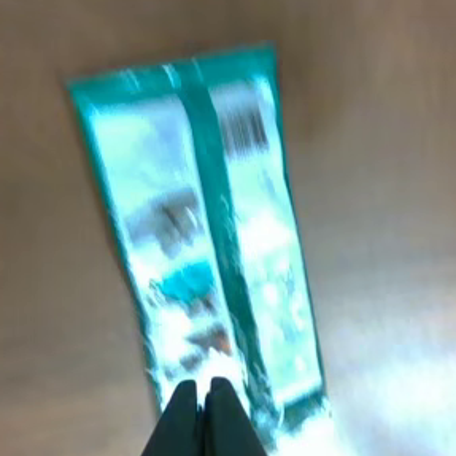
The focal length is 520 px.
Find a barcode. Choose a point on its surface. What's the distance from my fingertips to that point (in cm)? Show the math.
Where the fingertips would meet: at (204, 408), depth ≈ 9.5 cm
Barcode: at (243, 131), depth ≈ 35.7 cm
Forward = object depth − fingertip depth = 35.7 − 9.5 = 26.2 cm
Right of the fingertips ≈ 2.5 cm
Down from the fingertips ≈ -9.9 cm
Distance = √(forward² + right² + down²) = √(26.2² + 2.5² + (-9.9)²) = 28.1 cm
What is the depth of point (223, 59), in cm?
35.2
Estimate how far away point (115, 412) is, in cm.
36.1
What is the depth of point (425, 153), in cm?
43.8
